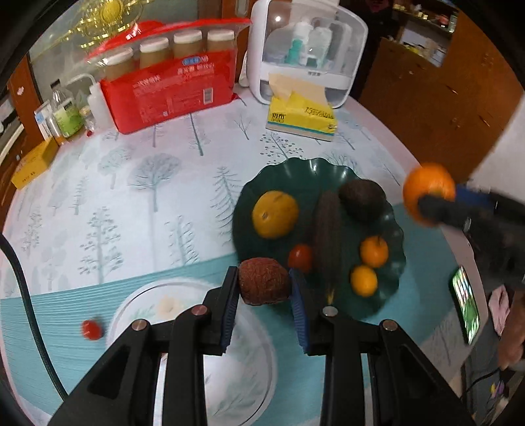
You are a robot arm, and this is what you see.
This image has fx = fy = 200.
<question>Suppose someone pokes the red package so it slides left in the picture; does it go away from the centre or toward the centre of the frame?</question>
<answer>away from the centre</answer>
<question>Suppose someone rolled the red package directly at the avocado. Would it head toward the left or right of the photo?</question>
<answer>right</answer>
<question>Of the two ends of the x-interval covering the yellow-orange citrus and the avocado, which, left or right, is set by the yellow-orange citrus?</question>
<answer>left</answer>
